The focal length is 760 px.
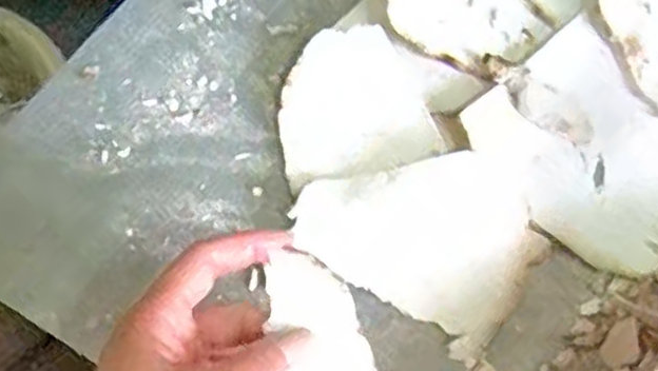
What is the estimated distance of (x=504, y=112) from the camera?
1.423 ft

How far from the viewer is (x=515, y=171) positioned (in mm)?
416

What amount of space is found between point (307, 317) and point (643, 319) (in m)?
0.18

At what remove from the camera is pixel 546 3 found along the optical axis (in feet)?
1.52

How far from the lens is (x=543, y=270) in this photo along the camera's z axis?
406mm

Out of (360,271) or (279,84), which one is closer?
(360,271)

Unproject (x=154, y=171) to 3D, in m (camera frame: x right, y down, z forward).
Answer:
(-0.105, -0.009, 0.458)

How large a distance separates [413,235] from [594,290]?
0.321ft

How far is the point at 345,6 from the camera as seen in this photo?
0.51m

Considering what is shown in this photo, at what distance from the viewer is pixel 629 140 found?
0.42 m

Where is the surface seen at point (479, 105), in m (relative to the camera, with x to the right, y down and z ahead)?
(0.087, -0.046, 0.438)

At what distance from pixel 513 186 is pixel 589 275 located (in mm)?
62

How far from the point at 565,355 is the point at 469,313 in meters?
0.05

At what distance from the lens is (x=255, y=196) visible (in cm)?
44.1

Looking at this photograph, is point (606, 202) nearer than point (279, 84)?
Yes

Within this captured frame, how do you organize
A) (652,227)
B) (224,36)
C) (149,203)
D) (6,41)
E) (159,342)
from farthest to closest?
(6,41), (224,36), (149,203), (652,227), (159,342)

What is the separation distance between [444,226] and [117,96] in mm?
224

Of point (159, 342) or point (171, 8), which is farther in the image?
point (171, 8)

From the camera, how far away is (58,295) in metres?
0.42

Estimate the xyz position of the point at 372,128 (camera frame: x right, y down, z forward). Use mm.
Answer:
(25, -33, 444)

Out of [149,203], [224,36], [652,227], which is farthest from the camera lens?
[224,36]

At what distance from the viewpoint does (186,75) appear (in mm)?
488

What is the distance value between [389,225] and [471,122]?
0.249ft
